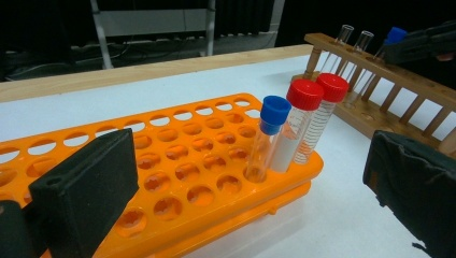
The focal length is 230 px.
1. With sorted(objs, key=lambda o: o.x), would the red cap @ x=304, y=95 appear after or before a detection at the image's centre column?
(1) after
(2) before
(1)
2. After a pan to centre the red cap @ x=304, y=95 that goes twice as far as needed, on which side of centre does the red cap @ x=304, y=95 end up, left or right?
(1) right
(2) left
(2)
